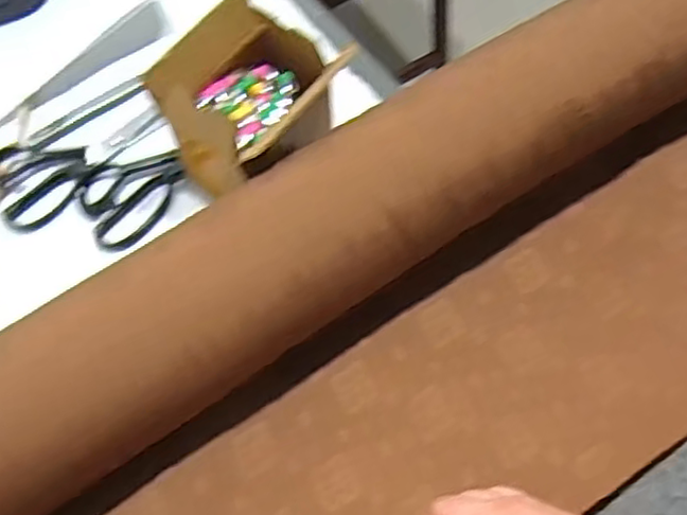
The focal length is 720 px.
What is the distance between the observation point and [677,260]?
61.1 cm

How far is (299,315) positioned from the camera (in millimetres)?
511

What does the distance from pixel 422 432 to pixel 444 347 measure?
0.073 m

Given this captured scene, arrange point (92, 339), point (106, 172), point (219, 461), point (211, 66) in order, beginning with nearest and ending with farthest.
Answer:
point (92, 339), point (219, 461), point (211, 66), point (106, 172)

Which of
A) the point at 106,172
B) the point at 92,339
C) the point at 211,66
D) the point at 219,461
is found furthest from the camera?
the point at 106,172

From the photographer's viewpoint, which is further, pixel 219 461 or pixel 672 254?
pixel 672 254

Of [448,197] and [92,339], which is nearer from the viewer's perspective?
[92,339]

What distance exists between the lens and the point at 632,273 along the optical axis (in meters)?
0.609

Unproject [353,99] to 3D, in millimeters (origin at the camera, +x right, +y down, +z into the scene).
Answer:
(10, -158, 713)

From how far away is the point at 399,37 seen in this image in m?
1.660

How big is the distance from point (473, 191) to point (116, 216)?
0.320 m

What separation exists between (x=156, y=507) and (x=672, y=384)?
0.402 meters

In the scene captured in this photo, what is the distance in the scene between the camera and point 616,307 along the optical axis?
596mm

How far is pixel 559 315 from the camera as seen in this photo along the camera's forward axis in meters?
0.598

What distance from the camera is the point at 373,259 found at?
0.527m

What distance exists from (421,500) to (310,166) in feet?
0.835

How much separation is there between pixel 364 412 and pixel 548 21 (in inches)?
13.26

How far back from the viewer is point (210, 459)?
1.753 feet

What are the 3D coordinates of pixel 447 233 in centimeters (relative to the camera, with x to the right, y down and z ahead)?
(7.9, -1.8, 54.7)

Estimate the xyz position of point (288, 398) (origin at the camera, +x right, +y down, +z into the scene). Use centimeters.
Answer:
(-4.3, 11.1, 56.1)

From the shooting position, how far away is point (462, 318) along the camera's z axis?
59.1 centimetres

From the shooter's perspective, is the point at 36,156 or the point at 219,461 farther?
the point at 36,156

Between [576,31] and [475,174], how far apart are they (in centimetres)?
14.5
